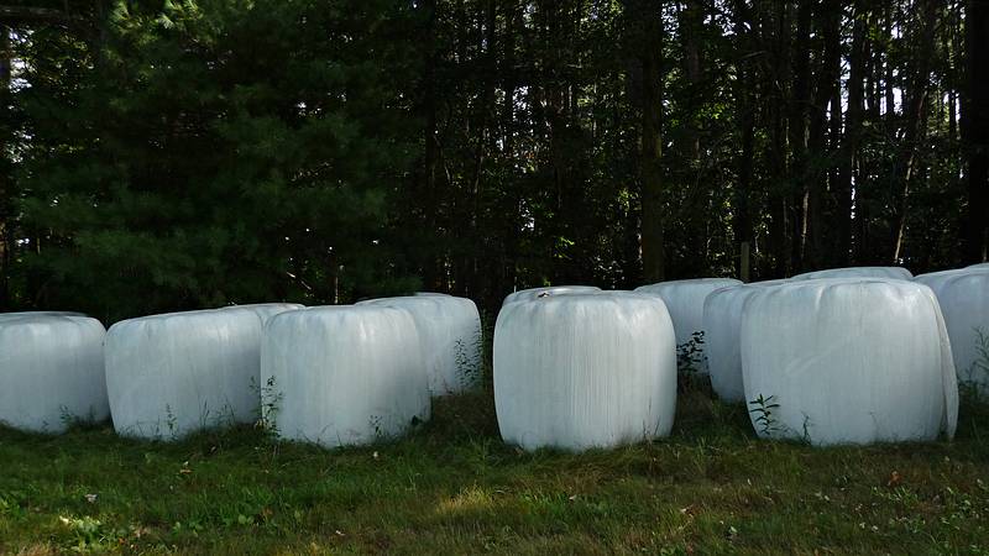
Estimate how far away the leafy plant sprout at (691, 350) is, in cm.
638.7
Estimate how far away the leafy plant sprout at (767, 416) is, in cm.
444.5
